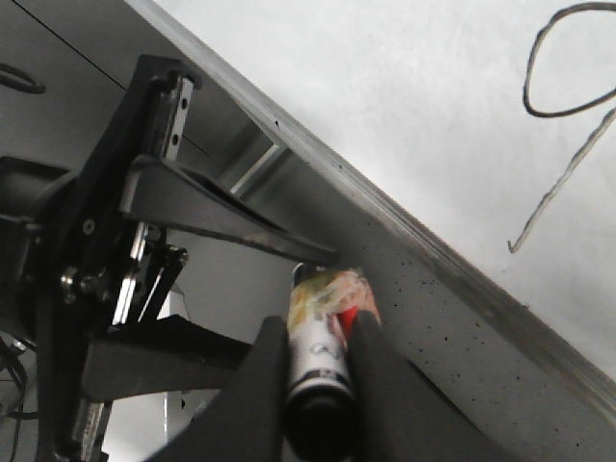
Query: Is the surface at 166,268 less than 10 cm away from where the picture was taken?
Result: No
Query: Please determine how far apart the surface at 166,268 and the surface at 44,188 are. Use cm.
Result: 6.4 cm
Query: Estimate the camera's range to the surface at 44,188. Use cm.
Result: 16.4 cm
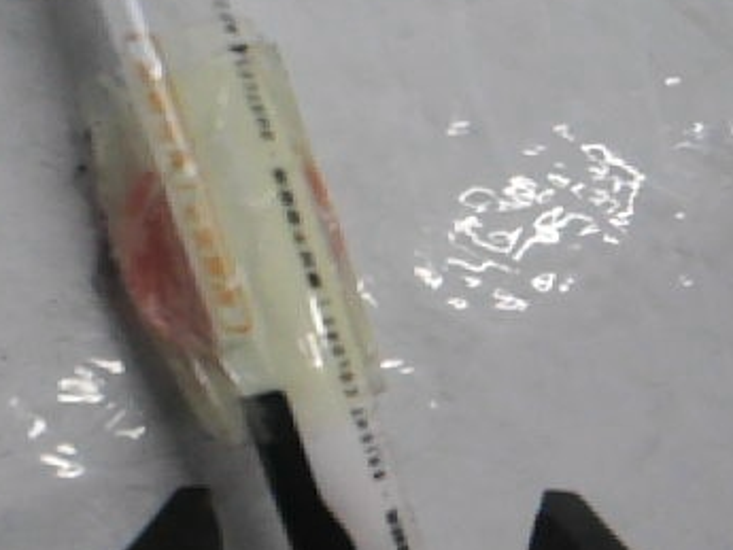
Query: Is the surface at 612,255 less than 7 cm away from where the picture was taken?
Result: No
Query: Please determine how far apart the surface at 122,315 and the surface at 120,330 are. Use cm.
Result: 0.2 cm
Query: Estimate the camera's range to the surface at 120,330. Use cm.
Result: 13.3 cm
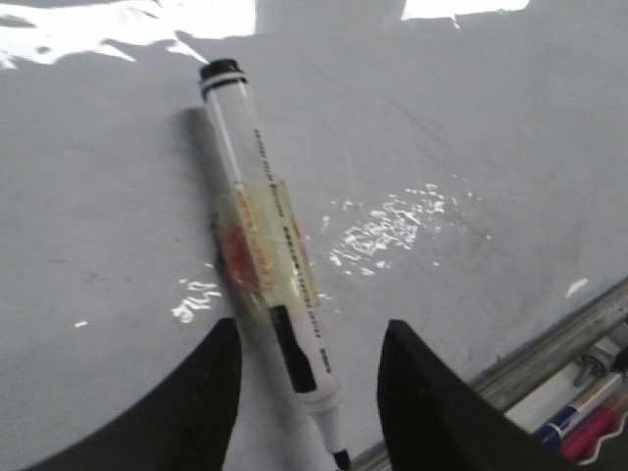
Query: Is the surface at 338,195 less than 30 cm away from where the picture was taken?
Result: Yes
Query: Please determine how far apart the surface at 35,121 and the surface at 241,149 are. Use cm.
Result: 6.1 cm
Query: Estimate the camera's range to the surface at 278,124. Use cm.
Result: 18.8 cm
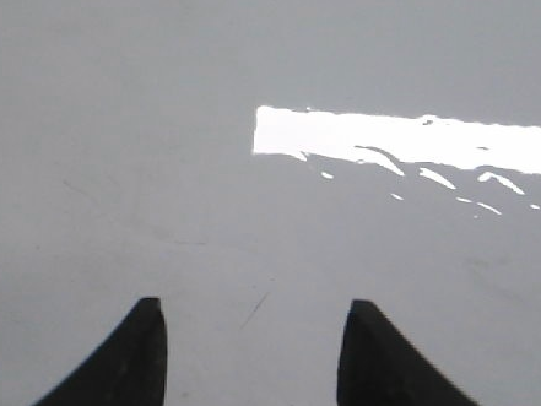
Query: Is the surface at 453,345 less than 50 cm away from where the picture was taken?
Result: Yes
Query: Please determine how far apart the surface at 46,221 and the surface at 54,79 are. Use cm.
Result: 6.3 cm
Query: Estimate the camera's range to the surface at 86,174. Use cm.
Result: 24.6 cm
